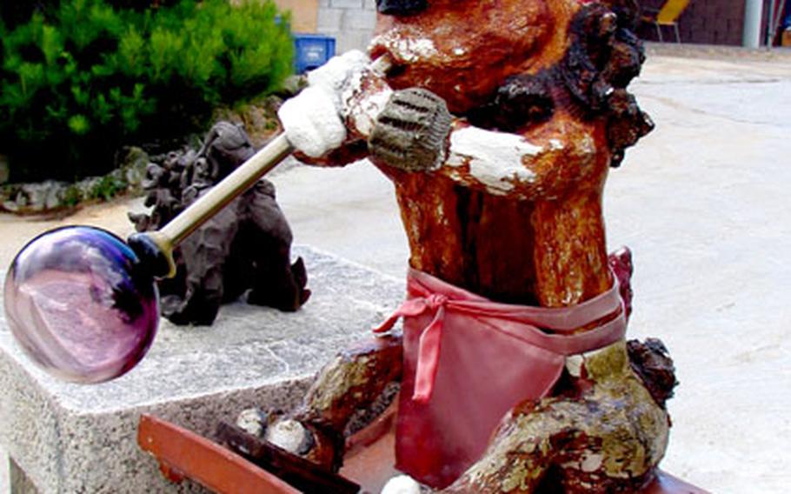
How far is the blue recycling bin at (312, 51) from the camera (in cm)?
676.6
